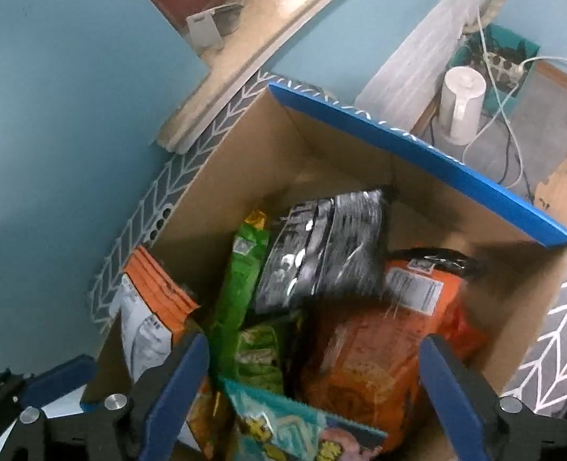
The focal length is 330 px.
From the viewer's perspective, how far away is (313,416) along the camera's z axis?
0.145 m

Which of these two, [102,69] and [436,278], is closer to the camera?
[436,278]

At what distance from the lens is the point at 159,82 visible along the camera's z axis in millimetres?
308

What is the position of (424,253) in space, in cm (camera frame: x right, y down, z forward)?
(8.2, 1.3, 17.6)

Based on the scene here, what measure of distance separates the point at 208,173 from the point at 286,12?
0.879ft

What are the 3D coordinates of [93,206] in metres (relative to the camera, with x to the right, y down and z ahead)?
(-0.220, -0.031, 0.330)

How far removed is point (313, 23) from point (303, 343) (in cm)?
42.1

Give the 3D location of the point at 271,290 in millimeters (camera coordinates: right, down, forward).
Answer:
(-7, 35, 191)

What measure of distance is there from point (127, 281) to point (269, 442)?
0.132 meters

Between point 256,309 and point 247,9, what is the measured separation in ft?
1.285

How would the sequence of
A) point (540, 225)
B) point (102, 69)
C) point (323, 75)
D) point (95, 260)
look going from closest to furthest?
point (540, 225) → point (102, 69) → point (95, 260) → point (323, 75)

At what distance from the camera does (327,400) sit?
168 mm

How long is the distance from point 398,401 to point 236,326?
10.8cm

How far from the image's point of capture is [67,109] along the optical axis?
247mm

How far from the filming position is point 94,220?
34.0cm

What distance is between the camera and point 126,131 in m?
0.313

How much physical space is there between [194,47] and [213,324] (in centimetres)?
33.1

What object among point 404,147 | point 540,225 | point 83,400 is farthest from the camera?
point 83,400

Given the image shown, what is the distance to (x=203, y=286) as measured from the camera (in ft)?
0.872

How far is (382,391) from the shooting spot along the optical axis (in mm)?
153

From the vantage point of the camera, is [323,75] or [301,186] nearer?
[301,186]

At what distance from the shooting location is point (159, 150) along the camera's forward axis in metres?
0.360

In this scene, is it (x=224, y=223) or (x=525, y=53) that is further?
(x=525, y=53)
